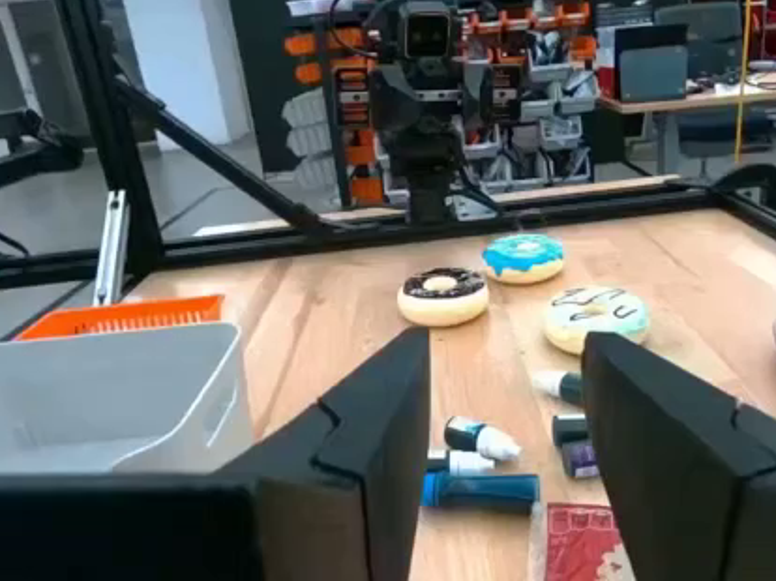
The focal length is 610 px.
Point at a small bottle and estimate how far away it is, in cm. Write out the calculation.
Pixel: (469, 433)
Edge pixels: (444, 429), (520, 449)
Apparent span = sqrt((520 - 444)^2 + (449 - 429)^2) = 79 px
Real span: about 4.7 cm
Distance = focal length * real span / apparent span = 610 * 4.7 / 79 = 36.3 cm
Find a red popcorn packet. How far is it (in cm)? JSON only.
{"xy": [578, 551], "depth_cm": 26.9}
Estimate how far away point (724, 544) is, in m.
0.06
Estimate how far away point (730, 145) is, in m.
2.79
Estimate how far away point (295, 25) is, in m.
2.61
